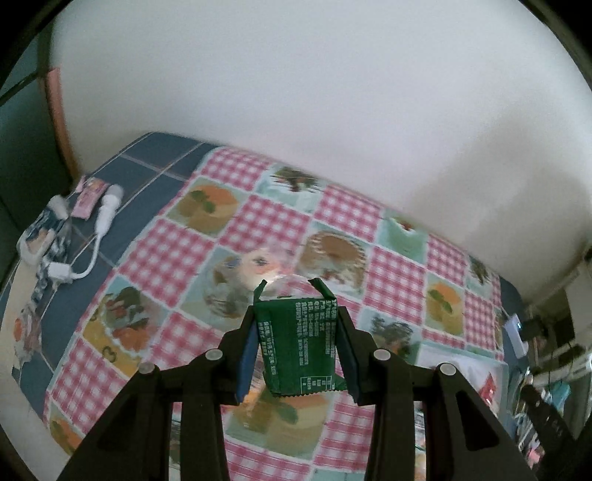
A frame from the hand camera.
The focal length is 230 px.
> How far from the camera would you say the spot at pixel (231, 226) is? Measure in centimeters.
36.8 centimeters.
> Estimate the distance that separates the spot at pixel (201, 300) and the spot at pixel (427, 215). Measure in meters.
0.478 meters.
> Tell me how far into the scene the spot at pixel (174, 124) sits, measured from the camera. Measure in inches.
19.1 inches.
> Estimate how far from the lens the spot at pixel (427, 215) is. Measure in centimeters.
44.5 centimeters.
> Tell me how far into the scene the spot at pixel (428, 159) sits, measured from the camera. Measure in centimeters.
36.1 centimeters.
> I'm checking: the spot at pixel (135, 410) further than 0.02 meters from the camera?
Yes.
